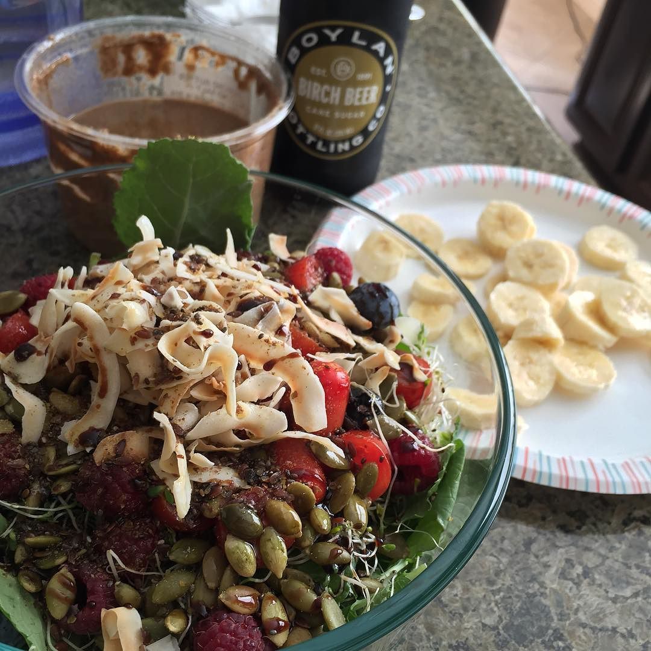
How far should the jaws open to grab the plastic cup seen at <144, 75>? 4.2 inches
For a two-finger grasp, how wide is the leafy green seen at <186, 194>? 1.9 inches
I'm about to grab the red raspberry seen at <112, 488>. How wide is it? 0.8 inches
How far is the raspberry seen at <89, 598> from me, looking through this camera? 11.3 inches
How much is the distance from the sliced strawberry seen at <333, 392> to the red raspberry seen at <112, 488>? 2.8 inches
